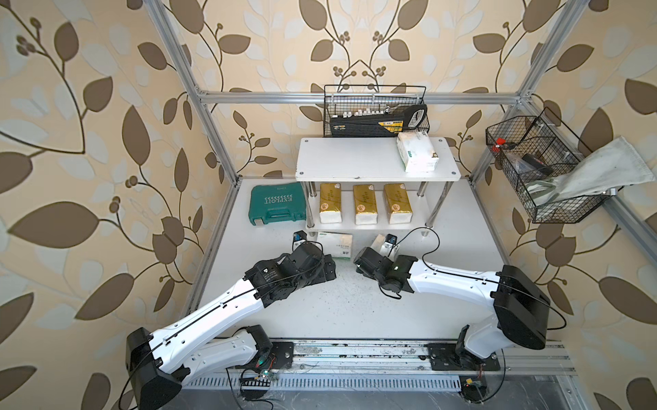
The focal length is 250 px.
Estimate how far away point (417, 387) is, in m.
0.709
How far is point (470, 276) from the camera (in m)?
0.495
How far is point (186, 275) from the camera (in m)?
0.885
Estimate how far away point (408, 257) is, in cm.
61.6
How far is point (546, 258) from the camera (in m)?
0.849
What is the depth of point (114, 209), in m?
0.619
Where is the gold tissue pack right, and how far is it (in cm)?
(399, 209), 93.3 cm
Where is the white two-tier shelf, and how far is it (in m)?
(349, 162), 0.796 m
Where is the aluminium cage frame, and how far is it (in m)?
(209, 102), 0.966 m
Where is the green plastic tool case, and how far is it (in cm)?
(279, 202), 107.0 cm
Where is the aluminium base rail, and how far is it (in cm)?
(316, 365), 74.0 cm
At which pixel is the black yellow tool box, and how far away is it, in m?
(385, 121), 0.827 m
